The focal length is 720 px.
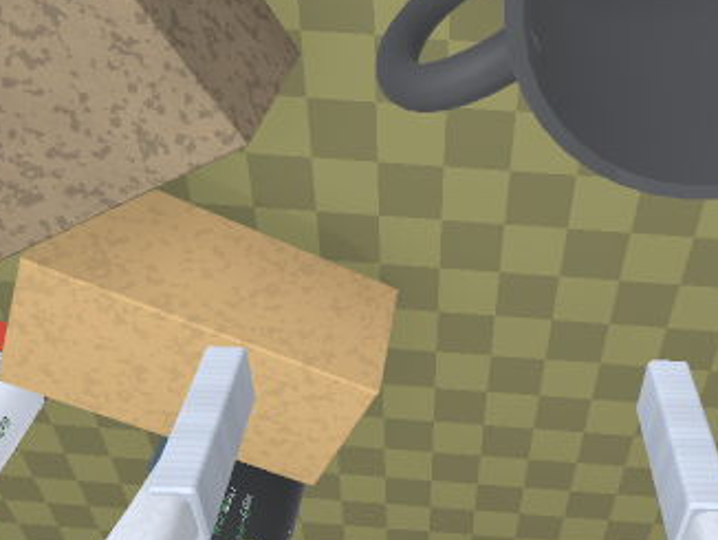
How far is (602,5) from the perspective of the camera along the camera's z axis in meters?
0.188

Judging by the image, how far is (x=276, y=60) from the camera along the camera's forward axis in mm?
222

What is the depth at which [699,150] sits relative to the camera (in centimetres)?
12.9

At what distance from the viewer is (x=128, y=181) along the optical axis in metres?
0.207

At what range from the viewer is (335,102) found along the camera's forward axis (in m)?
0.249

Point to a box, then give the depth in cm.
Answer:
[53,56], 18.5 cm

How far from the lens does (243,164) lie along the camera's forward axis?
0.273 m
